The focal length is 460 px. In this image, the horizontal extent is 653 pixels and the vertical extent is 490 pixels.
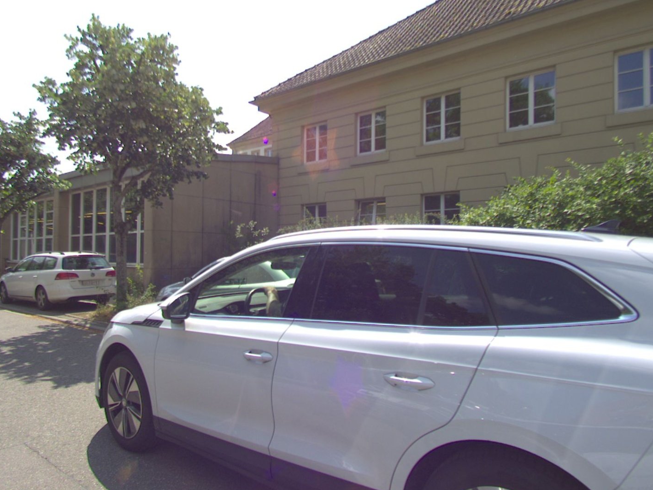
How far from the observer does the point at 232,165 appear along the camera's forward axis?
17332mm

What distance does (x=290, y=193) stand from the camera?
18.9 meters

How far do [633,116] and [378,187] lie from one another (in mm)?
7217

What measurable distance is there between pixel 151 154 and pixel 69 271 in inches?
151

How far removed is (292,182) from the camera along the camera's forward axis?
1885 cm

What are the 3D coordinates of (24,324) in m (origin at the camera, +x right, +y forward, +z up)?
(-6.48, 9.25, -1.66)

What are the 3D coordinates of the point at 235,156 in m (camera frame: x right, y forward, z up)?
(-3.52, 17.38, 3.32)

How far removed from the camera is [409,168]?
1573 cm

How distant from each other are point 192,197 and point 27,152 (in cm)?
553

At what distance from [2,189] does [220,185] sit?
27.4 ft

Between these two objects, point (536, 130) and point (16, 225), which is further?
point (16, 225)

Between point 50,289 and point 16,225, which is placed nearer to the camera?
point 50,289

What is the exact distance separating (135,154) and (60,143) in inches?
67.6

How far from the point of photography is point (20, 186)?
15.7 meters

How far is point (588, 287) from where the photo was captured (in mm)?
1783

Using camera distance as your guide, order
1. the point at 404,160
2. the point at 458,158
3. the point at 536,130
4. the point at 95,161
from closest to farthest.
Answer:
the point at 95,161, the point at 536,130, the point at 458,158, the point at 404,160

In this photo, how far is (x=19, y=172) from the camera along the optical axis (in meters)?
16.1

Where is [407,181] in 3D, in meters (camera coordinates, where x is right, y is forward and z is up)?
(2.67, 15.80, 2.06)

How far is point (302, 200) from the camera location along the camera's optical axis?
1851cm

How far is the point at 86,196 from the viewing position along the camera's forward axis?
804 inches

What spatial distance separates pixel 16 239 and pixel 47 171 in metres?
11.7

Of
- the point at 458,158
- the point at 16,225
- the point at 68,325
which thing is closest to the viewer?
the point at 68,325
